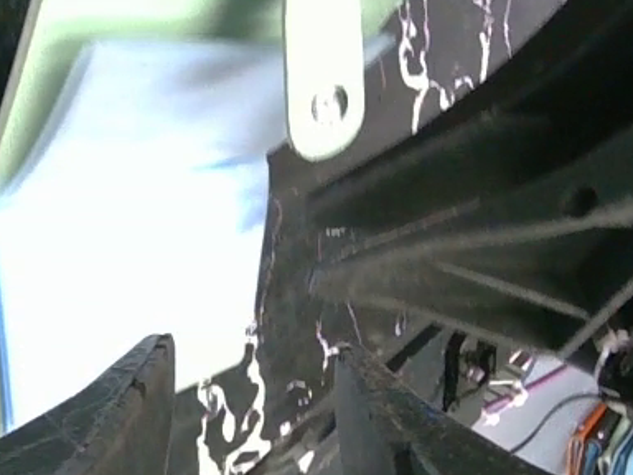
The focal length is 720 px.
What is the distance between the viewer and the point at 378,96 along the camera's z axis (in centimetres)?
28.5

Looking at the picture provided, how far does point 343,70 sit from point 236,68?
0.106 ft

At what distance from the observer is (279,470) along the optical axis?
1.128ft

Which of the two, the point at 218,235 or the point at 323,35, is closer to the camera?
the point at 323,35

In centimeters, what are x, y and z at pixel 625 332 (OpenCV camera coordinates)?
(9.0, 2.8, 21.3)

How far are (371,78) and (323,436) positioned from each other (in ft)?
0.618

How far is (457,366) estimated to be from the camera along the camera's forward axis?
0.452 meters

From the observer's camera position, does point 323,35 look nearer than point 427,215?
Yes

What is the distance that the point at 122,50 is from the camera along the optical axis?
142 millimetres

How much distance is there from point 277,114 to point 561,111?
0.262 ft

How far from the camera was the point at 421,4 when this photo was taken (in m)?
0.282

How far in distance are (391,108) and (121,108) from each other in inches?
6.08

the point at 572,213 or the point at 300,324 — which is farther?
the point at 300,324

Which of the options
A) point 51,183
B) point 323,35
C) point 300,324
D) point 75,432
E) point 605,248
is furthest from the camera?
point 300,324

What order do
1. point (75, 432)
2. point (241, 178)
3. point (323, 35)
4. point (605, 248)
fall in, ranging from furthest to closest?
1. point (241, 178)
2. point (605, 248)
3. point (323, 35)
4. point (75, 432)

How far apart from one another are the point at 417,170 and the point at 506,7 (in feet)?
0.502

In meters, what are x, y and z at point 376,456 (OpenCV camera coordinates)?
(0.008, 0.030, 0.097)

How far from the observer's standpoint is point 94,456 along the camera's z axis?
8.3 cm

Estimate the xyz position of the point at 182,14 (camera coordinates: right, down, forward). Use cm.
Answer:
(-2.8, -4.6, 14.7)

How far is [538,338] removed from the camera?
225mm

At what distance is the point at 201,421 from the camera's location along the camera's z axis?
0.277m

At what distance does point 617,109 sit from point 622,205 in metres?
0.042

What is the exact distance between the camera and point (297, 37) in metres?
0.144
